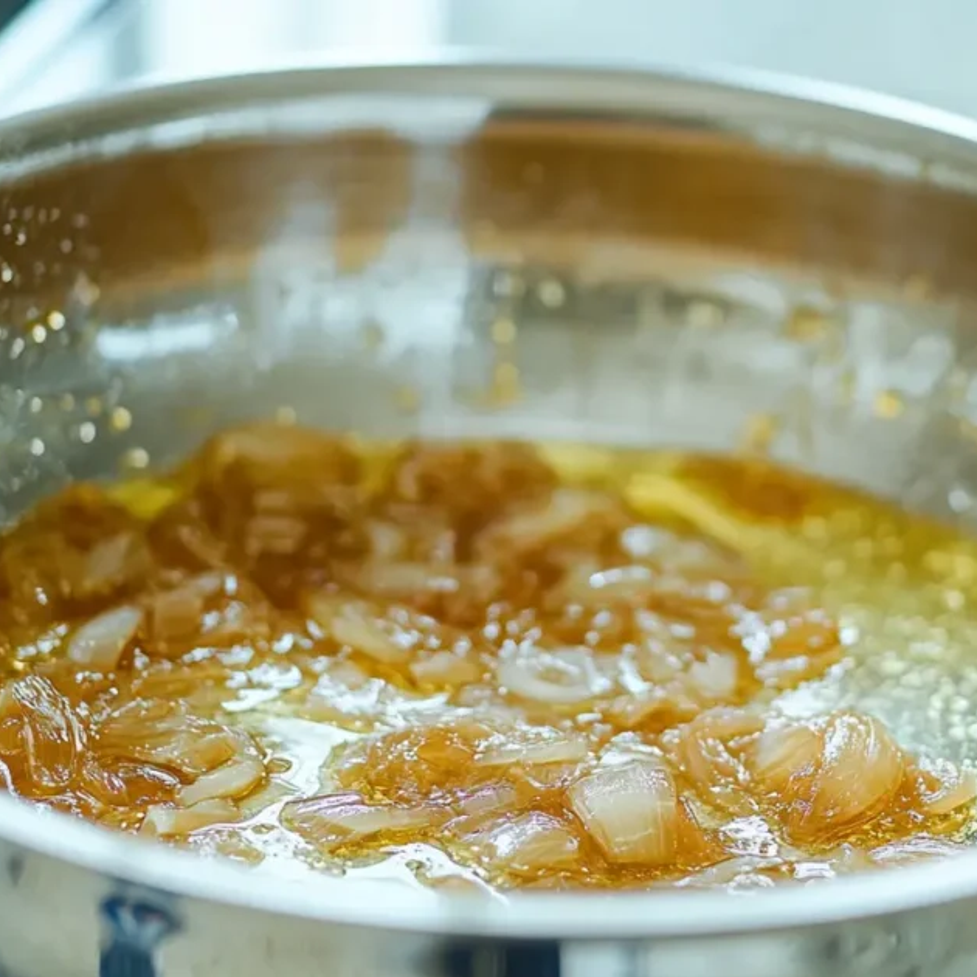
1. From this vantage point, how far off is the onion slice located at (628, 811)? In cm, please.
Around 53.4 cm.
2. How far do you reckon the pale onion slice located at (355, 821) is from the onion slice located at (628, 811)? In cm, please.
They're about 5.2 cm apart.
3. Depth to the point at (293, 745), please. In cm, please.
Approximately 58.0 cm.
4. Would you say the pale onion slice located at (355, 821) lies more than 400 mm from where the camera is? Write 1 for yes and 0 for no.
1
